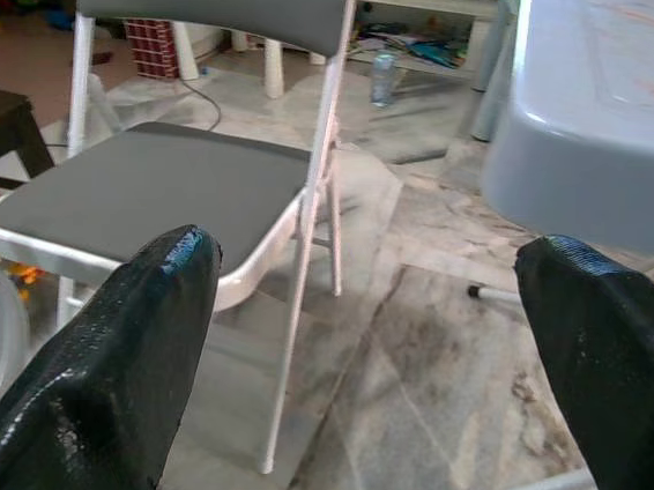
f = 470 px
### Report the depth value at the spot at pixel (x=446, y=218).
50.2 in.

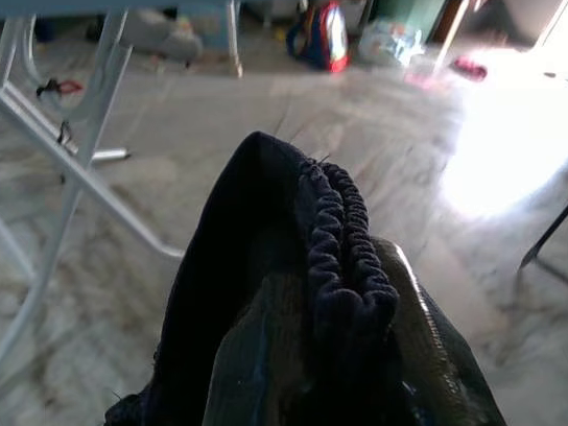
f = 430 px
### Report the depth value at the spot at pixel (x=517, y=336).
39.6 in.

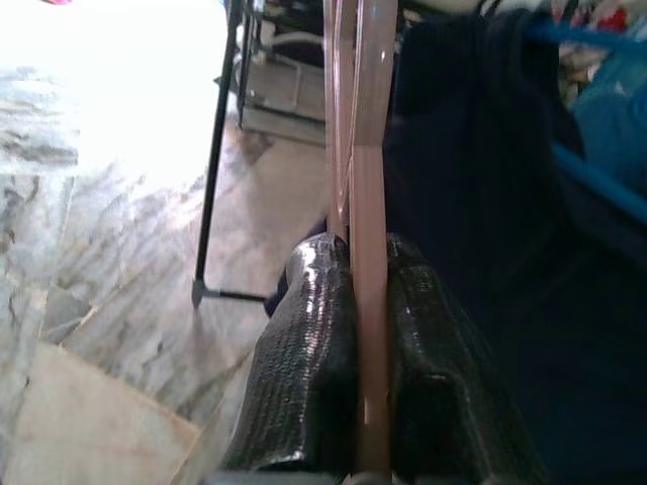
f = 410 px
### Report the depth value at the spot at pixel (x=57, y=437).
24.8 in.

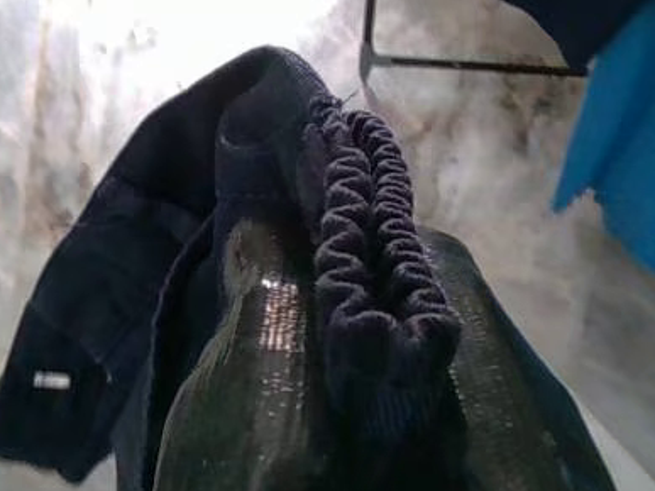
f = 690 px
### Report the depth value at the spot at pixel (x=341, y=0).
53.3 in.

